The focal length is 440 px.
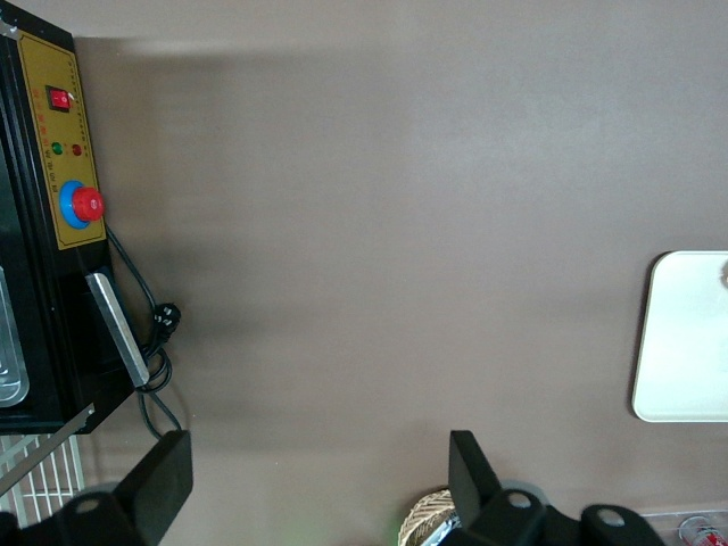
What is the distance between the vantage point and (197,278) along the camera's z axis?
60.9cm

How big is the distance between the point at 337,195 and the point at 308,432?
356 millimetres

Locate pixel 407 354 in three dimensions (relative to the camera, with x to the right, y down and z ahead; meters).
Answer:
(0.059, 0.109, 0.639)

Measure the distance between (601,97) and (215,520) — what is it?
83.1 cm

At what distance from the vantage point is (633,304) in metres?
0.62

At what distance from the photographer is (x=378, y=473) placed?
26.84 inches

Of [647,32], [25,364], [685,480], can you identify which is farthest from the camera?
[685,480]

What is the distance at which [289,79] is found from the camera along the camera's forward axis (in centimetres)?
55.6

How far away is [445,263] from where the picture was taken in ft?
1.99

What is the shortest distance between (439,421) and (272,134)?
0.47 metres

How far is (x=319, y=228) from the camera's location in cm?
59.5

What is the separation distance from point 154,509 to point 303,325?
517 mm

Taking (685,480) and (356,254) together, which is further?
(685,480)

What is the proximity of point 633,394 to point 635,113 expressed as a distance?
0.40 m

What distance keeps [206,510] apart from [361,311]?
1.345 feet

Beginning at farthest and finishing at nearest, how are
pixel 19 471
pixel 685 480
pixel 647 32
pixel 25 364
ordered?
1. pixel 685 480
2. pixel 647 32
3. pixel 25 364
4. pixel 19 471

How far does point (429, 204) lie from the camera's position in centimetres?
58.8

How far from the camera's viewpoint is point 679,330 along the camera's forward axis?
625 millimetres

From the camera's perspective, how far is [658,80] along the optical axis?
55.6 cm

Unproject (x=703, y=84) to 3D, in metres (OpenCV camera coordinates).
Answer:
(0.427, -0.247, 0.558)

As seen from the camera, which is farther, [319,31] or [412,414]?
[412,414]

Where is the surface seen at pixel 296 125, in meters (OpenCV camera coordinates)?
(-0.091, -0.198, 0.568)
